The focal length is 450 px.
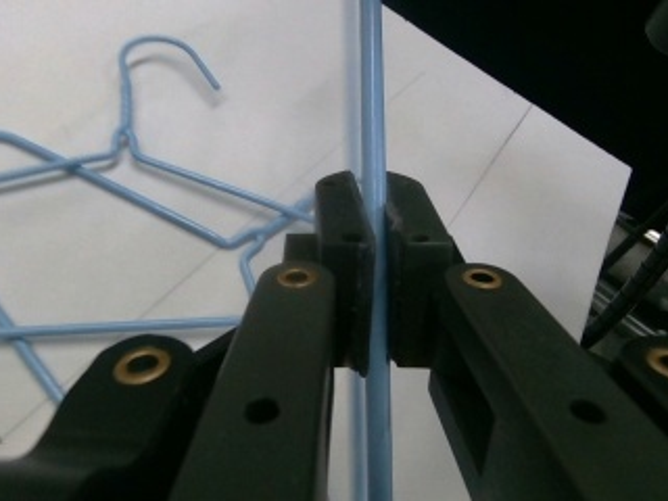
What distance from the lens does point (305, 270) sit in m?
0.082

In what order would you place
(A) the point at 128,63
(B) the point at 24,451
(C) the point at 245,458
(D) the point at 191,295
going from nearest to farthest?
(C) the point at 245,458
(B) the point at 24,451
(D) the point at 191,295
(A) the point at 128,63

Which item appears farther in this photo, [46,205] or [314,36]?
[314,36]

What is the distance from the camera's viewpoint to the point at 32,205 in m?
0.221

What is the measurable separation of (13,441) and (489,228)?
28.2 cm

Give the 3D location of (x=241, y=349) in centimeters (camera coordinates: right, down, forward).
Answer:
(-1.3, 1.4, 6.3)

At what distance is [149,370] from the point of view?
2.45 inches

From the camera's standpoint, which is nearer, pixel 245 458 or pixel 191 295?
pixel 245 458

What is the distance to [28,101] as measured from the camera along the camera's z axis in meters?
0.253

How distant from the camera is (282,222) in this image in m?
0.261

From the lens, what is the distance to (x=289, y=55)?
34.9cm

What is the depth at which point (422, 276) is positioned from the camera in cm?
8.7

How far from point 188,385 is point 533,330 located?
1.97 inches

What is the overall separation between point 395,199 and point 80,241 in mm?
181

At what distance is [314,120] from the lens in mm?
318

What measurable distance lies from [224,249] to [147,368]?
180 mm

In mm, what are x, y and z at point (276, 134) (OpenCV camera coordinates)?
(-38, -77, 299)
